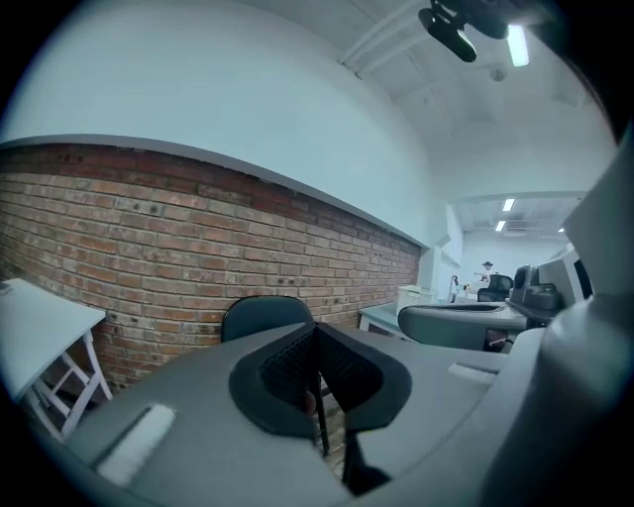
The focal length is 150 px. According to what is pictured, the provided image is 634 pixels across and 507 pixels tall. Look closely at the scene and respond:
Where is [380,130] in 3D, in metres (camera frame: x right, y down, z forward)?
(0.553, -1.010, 1.019)

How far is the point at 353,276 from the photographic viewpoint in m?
1.025

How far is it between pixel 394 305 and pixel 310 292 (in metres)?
0.920

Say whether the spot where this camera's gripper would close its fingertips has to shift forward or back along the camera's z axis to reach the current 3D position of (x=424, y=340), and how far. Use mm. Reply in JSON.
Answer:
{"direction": "back", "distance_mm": 22}

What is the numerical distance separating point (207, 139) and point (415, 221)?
171.8cm

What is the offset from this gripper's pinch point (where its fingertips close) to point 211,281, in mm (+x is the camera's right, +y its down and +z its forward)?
(-447, 88, 434)

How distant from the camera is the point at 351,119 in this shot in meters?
0.806

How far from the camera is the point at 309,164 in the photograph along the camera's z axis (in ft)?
2.100

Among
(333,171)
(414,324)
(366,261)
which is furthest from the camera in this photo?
(366,261)

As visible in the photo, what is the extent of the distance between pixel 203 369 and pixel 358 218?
109.2cm

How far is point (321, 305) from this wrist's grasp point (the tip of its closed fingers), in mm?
817

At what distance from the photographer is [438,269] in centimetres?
179.5

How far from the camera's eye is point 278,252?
719 mm

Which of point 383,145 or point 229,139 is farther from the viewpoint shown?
point 383,145

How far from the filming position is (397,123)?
1251mm

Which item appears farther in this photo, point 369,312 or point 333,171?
point 369,312

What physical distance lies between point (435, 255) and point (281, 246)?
79.13 inches

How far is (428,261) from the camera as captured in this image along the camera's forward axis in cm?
171.2

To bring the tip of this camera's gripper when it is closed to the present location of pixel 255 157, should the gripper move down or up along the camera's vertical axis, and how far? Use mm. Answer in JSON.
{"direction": "up", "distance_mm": 402}

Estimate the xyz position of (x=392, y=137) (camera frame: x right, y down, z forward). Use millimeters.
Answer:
(731, -1063, 1137)

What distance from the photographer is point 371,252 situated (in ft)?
3.768

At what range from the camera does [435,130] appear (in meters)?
1.492

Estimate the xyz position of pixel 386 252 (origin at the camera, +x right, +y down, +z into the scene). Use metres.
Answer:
(0.641, 0.034, 1.280)

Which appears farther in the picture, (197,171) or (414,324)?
(197,171)

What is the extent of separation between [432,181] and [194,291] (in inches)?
111.73

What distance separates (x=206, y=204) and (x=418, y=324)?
2.379ft

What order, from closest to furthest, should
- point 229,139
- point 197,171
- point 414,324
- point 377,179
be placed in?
point 414,324, point 229,139, point 197,171, point 377,179
